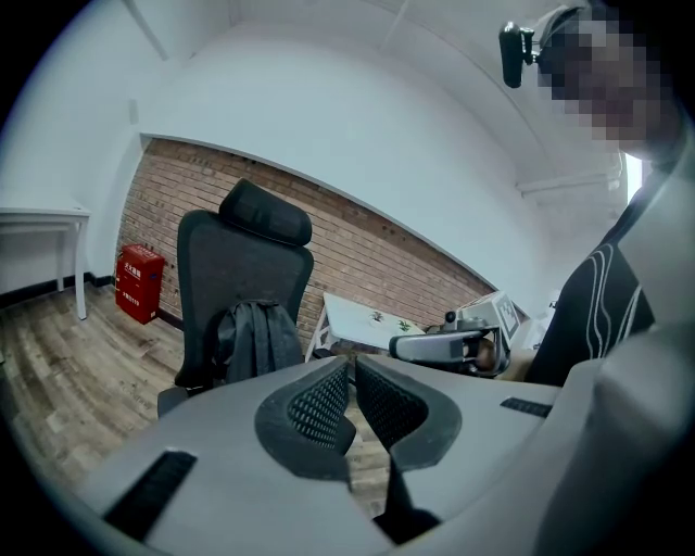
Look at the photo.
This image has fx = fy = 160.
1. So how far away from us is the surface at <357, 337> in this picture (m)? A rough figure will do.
0.66 m
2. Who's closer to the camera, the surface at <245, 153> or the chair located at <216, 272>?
the chair located at <216, 272>
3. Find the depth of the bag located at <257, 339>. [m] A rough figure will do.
0.39 m
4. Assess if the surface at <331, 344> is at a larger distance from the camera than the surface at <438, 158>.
no
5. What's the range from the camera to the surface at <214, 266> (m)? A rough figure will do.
0.41 m
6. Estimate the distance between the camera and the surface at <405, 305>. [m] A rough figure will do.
1.38 m
